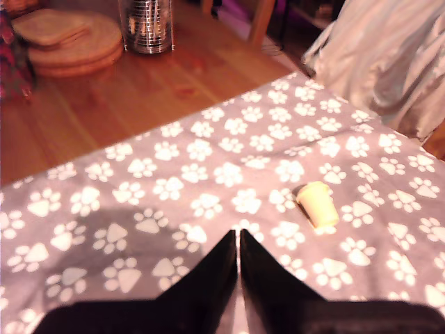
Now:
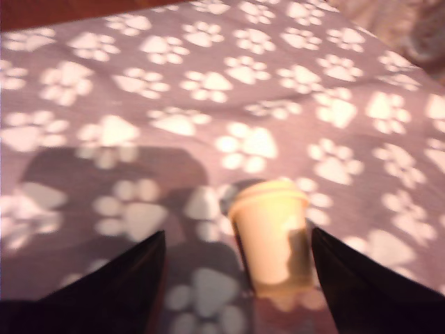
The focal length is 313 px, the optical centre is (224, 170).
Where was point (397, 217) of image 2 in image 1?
[365, 195]
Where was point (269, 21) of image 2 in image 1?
[285, 102]
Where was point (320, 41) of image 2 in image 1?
[315, 109]
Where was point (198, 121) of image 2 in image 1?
[264, 161]
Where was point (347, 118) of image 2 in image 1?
[336, 152]
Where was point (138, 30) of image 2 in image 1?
[218, 117]
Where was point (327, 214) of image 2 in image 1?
[332, 197]
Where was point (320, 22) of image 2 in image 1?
[314, 97]
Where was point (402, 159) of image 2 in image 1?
[365, 169]
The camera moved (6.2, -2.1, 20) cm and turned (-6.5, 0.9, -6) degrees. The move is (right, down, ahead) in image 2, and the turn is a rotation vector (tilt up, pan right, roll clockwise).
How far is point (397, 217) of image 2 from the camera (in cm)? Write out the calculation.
Match in image 1: (365, 195)
Lens distortion: small
Corrected for the turn = (365, 195) rotated by (6.5, -0.9, 6) degrees = (357, 174)
Disparity in y = 174 - 217 = -43 px
Pixels from centre = 174 - 170 = 4 px
Depth = (focal length · move down - pixels from centre · move ahead) / disparity = (313 · (-2.1) - 4 · 20) / (-43) = (-657.3 - 80) / (-43) = -737.3 / (-43) = 17.1 cm
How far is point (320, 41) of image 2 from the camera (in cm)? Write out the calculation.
Match in image 1: (315, 109)
Lens distortion: small
Corrected for the turn = (315, 109) rotated by (6.5, -0.9, 6) degrees = (320, 82)
Disparity in y = 82 - 41 = 41 px
Pixels from centre = 82 - 170 = -88 px
Depth = (focal length · move down - pixels from centre · move ahead) / disparity = (313 · (-2.1) - (-88) · 20) / 41 = (-657.3 - (-1760)) / 41 = 1102.7 / 41 = 26.9 cm
